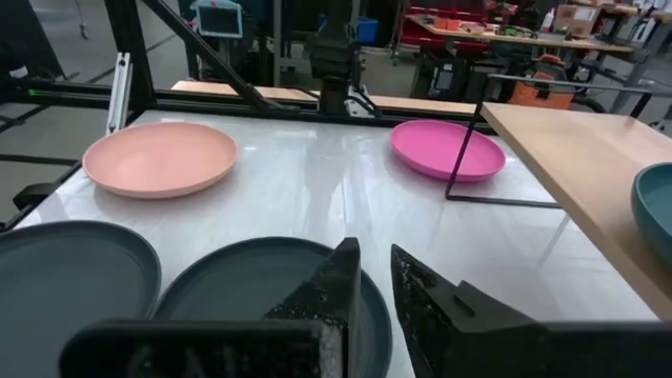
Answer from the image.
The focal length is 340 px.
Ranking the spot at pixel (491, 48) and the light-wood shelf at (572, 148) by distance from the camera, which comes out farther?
The more distant is the spot at pixel (491, 48).

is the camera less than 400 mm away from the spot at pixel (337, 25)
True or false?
false

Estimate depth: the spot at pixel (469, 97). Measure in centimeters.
It's 272.7 cm away.

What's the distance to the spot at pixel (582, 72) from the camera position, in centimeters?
Somewhere near 307.8 cm.

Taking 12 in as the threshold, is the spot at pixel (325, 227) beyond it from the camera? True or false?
true

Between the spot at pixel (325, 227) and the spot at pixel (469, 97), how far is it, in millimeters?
I get 2667 mm.

